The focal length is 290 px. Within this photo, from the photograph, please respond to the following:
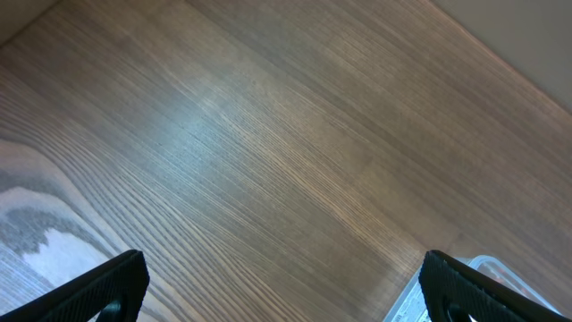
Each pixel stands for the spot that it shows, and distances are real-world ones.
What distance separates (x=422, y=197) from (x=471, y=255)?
0.106 meters

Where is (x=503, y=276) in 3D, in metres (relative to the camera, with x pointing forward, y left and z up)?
(0.404, -0.305, -0.162)

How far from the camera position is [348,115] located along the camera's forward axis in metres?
0.417

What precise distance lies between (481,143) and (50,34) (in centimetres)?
62.8

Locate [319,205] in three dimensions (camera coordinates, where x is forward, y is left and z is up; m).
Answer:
(0.387, -0.043, -0.058)

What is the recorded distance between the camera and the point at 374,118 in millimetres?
421

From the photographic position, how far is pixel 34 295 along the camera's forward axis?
0.326m

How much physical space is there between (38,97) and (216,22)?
25.0cm

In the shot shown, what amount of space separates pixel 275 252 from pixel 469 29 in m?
0.467

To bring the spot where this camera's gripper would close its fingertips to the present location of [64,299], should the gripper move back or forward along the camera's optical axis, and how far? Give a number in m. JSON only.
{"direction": "back", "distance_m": 0.033}

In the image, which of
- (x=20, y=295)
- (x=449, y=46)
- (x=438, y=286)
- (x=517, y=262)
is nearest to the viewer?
(x=438, y=286)

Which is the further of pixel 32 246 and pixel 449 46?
pixel 449 46

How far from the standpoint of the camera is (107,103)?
1.228 ft

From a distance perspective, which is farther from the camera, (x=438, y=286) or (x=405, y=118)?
(x=405, y=118)

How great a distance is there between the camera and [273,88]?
409mm

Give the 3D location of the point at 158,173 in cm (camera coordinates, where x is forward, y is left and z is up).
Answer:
(36.7, 16.3, -1.4)

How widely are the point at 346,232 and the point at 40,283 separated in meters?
0.368

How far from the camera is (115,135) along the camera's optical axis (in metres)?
0.369

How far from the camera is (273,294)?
0.359m

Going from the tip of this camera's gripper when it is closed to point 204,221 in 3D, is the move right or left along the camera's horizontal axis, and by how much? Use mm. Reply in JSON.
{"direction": "left", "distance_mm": 103}

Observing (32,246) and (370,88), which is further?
(370,88)

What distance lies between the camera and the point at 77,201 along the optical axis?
0.349 metres

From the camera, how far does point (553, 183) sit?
0.442 meters

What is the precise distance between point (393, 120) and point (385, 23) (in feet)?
0.522

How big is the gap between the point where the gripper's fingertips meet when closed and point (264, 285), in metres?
0.292

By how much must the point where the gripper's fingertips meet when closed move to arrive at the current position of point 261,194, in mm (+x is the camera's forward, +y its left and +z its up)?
(284, 33, -9)

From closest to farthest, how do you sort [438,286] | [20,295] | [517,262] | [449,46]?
[438,286] → [20,295] → [517,262] → [449,46]
